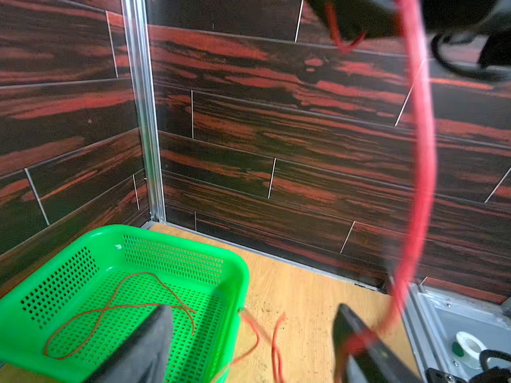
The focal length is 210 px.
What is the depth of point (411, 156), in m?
0.446
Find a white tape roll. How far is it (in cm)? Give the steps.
Pixel: (467, 347)
Opposite edges: (463, 362), (473, 336)
Apparent size = √((473 − 463)² + (362 − 336)²) = 28 px
Actual size ≈ 5.7 cm
Depth = focal length × actual size ÷ apparent size = 210 × 5.7 ÷ 28 = 42.8 cm
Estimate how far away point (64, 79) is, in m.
0.371
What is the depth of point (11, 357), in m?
0.283
